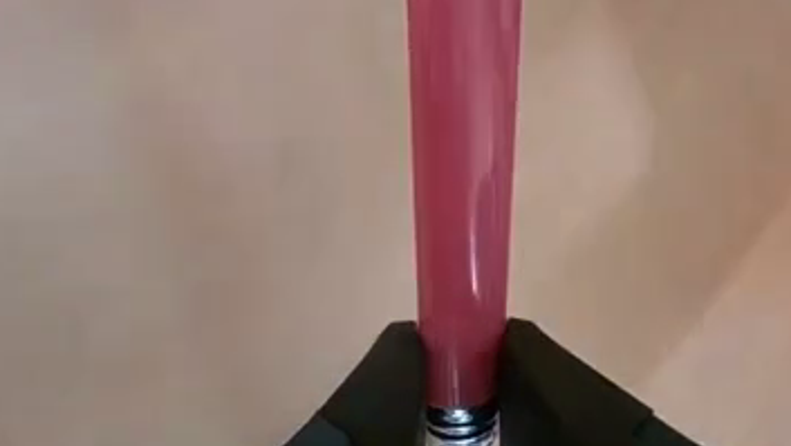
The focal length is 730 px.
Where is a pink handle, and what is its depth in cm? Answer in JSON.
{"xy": [460, 84], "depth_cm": 8.0}
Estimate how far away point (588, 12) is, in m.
0.194
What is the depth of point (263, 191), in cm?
13.9
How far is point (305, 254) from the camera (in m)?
0.144
